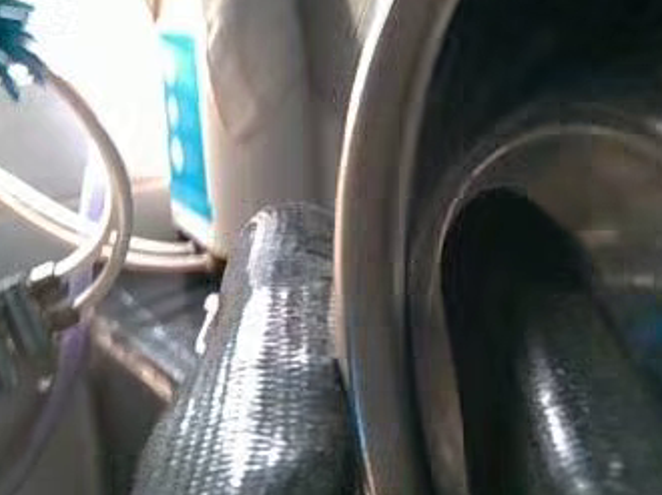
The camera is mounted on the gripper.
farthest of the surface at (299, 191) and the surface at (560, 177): The surface at (299, 191)
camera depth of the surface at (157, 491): 5.8 cm
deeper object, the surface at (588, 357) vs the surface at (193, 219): The surface at (193, 219)
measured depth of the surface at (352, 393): 6.4 cm
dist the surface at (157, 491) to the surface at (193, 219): 38.6 cm
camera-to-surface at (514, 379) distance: 6.6 cm
